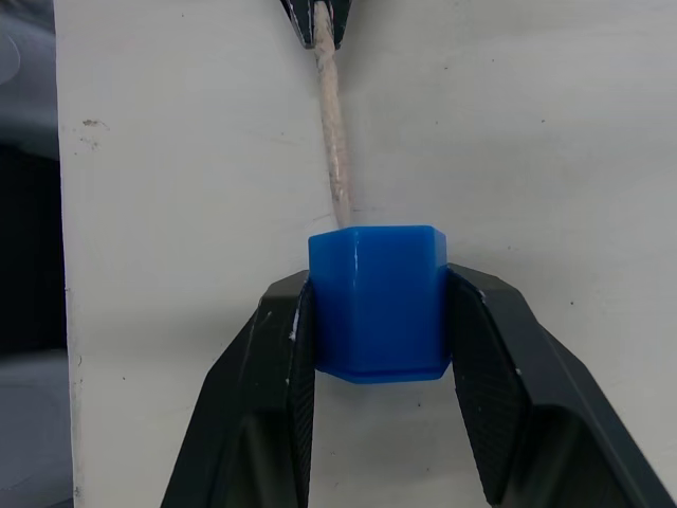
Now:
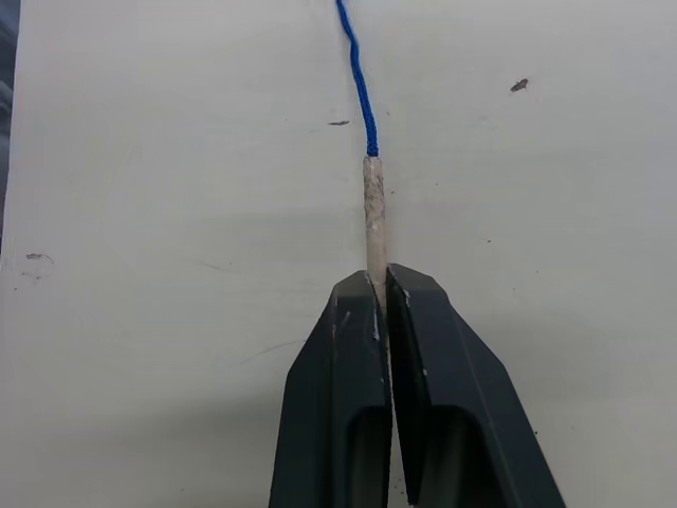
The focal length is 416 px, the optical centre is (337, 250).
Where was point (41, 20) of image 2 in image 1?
out of view
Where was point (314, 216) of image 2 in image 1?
[365, 89]
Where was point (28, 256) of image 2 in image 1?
[84, 122]
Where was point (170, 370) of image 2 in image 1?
[226, 233]
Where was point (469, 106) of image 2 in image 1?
out of view
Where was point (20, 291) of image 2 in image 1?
[79, 157]
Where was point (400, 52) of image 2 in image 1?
out of view
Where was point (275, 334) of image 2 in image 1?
[325, 203]
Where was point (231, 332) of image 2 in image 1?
[282, 200]
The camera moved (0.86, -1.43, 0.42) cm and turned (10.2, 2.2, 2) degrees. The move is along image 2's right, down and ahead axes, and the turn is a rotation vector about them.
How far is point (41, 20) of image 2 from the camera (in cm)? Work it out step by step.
Same point in image 1: out of view, so can't triangulate
Estimated depth ≈ 14.6 cm
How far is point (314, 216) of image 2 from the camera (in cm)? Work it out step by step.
Same point in image 1: (365, 89)
Lens distortion: small
Without the rotation = (365, 89) rotated by (-10.2, -2.2, -2) degrees = (344, 169)
Shift in y = 169 − 216 = -47 px
Pixels from centre = 169 − 250 = -81 px
Depth = (focal length × move down − pixels from centre × move ahead) / shift = (416 × (-1.43) − (-81) × 0.42) / (-47) = (-594.88 − (-34.02)) / (-47) = -560.86 / (-47) = 11.9 cm
